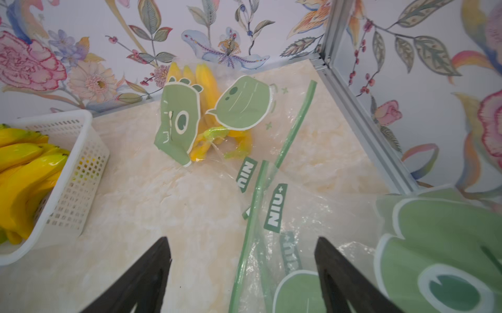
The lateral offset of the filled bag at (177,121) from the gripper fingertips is 0.141 metres to the left.
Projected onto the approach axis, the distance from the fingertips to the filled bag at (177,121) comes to 0.280 metres.
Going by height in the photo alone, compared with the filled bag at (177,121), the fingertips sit lower.
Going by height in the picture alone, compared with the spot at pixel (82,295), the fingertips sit higher.
